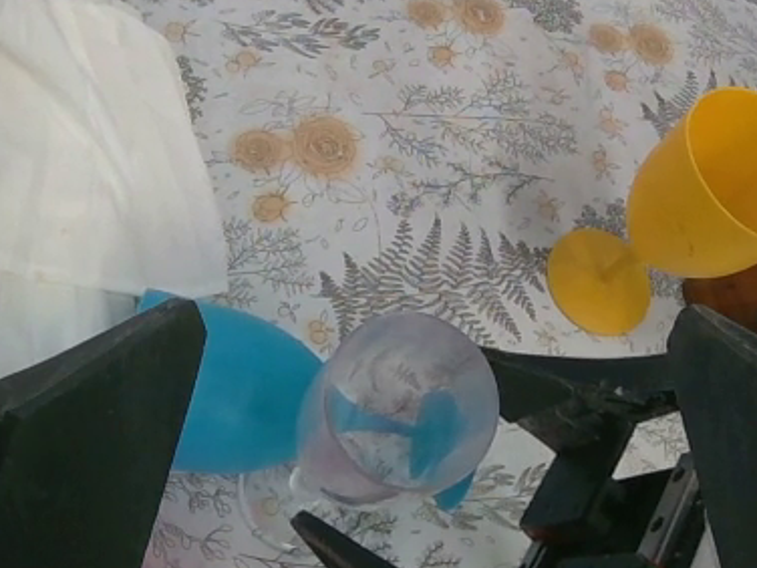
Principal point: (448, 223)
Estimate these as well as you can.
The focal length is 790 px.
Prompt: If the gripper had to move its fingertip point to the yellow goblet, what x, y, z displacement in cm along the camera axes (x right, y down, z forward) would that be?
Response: (16.8, -2.5, 26.4)

